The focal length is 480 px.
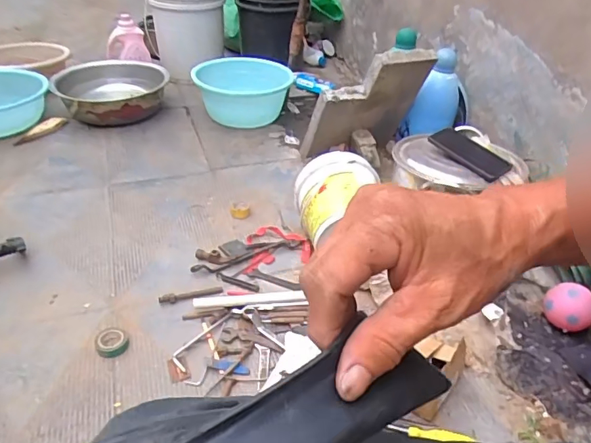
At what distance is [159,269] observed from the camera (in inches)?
41.00

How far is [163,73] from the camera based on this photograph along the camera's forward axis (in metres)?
1.664

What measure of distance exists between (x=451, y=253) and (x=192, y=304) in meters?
0.803

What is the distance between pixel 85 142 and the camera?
1.464 m

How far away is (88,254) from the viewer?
1.046 m

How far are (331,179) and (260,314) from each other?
321 millimetres

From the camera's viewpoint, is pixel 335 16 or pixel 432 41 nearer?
pixel 432 41

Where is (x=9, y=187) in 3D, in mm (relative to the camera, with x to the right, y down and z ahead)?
(-723, -86, 1212)

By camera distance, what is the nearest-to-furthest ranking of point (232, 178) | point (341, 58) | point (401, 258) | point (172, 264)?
point (401, 258) < point (172, 264) < point (232, 178) < point (341, 58)

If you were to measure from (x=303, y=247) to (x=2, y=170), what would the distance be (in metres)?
0.831

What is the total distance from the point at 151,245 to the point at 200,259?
0.418 feet

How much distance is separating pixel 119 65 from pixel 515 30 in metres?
1.191

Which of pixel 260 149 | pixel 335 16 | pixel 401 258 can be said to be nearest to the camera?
pixel 401 258

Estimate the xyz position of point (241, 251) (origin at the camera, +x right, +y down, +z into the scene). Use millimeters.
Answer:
(-127, 69, 1118)

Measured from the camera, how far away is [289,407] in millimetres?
196

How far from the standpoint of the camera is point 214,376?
82.3 centimetres

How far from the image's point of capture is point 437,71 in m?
1.348

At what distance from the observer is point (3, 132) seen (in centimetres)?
142.3

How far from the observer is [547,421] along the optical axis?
2.533ft

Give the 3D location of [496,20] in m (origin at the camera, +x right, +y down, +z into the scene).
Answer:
(0.506, -0.505, 1.191)

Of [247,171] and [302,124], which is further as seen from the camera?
[302,124]

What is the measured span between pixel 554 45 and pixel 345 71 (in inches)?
45.09

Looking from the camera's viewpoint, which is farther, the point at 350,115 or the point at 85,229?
the point at 350,115
